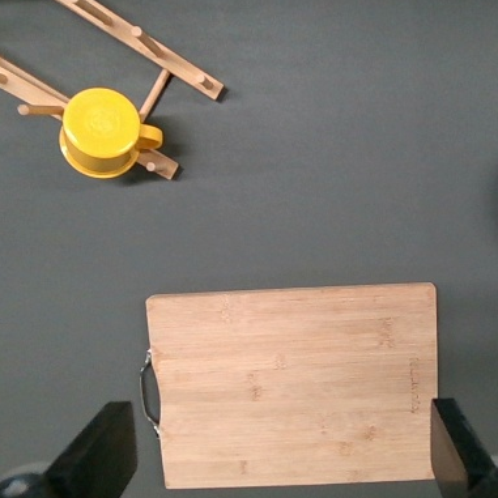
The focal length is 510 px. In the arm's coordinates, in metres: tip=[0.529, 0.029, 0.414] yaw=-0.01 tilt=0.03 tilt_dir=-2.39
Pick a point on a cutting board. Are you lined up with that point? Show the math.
Cutting board: pixel (307, 384)
Spot straight below the gripper: (315, 255)
Error right in the picture ≈ -0.012 m
Error up in the picture ≈ -0.151 m
Picture right, in the arm's axes = (cos(yaw), sin(yaw)) = (cos(-0.01), sin(-0.01)) = (1.000, -0.010)
Picture up, in the arm's axes = (-sin(yaw), cos(yaw)) = (0.010, 1.000)
Move = error right * picture right + error up * picture up = -0.012 * (1.000, -0.010) + (-0.151) * (0.010, 1.000) = (-0.014, -0.151) m
Goal = tip + move = (0.529, 0.029) + (-0.014, -0.151) = (0.515, -0.122) m
Distance to move = sqrt((-0.014)^2 + (-0.151)^2) = 0.152 m
Lined up (within 0.02 m)? 0.152 >= 0.02, so no
